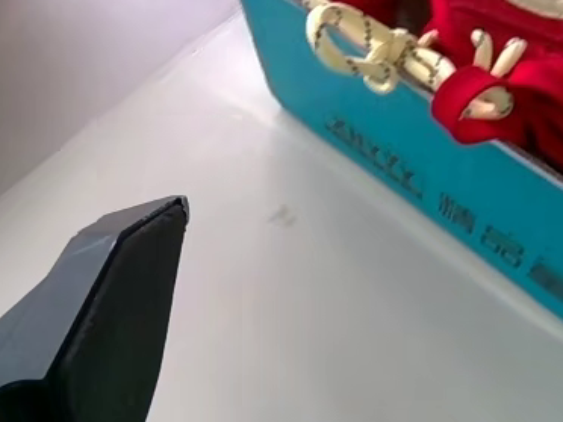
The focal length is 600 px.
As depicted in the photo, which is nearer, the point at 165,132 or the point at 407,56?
the point at 407,56

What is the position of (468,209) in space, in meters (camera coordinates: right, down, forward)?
(0.067, -0.001, 0.208)

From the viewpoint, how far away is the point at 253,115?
0.28 metres

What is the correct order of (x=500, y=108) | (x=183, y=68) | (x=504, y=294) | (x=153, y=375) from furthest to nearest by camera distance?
1. (x=183, y=68)
2. (x=504, y=294)
3. (x=500, y=108)
4. (x=153, y=375)

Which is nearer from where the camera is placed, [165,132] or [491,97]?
[491,97]

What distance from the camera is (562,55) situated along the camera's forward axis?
16.6cm

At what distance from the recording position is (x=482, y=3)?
178 millimetres

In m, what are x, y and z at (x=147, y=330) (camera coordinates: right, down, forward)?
(-0.018, 0.017, 0.085)

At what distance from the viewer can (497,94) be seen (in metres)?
0.16

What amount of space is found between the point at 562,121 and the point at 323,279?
0.11 meters

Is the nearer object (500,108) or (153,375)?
(153,375)

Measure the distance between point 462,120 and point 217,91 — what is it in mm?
153

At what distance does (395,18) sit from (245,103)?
97 millimetres

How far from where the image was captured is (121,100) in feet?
0.99

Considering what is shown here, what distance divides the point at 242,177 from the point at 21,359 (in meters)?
0.21

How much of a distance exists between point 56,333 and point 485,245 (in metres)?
0.18

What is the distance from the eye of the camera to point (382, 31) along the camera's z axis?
0.588ft

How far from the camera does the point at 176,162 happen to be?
0.28 meters

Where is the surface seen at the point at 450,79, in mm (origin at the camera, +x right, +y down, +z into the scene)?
(48, -38, 166)

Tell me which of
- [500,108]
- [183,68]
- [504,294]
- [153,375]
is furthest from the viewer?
[183,68]

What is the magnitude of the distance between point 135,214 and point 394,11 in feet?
0.49

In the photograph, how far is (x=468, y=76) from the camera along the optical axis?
0.16 metres

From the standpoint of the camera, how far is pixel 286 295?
0.787ft
